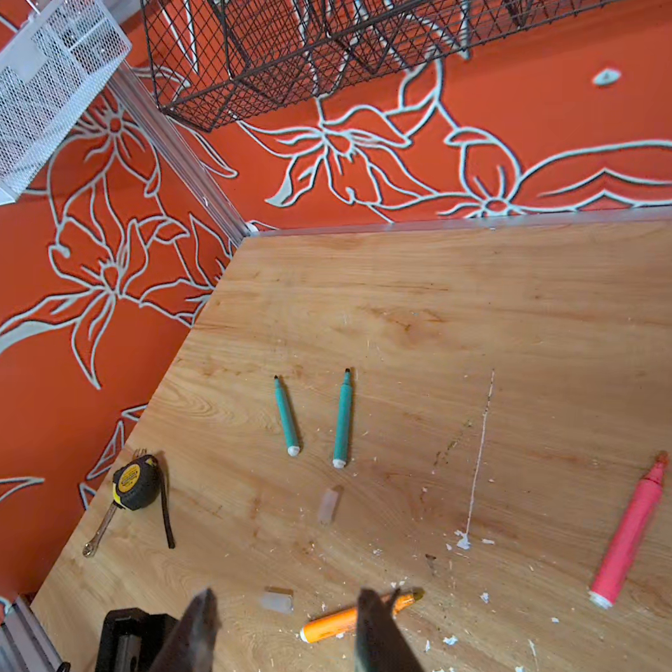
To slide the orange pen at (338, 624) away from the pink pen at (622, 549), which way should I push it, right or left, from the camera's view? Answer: left
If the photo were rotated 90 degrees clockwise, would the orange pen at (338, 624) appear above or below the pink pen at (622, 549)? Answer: above
